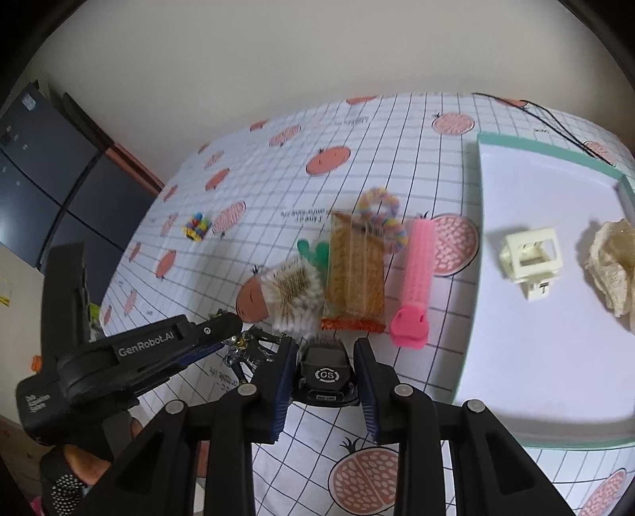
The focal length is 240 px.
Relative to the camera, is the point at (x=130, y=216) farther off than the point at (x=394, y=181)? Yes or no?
Yes.
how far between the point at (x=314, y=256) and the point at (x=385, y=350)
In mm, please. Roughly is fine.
101 mm
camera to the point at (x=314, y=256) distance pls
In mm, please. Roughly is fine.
Somewhere near 217 mm.
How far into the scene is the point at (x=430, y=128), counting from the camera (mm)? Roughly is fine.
Somewhere near 273 mm.
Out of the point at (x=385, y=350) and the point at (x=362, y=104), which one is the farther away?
I'd go with the point at (x=362, y=104).
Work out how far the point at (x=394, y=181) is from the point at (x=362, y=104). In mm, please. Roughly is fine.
approx 245 mm
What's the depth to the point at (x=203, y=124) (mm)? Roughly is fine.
666 mm or so.
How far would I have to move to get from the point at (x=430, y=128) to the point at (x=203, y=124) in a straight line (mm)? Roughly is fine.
I'd say 777 mm.
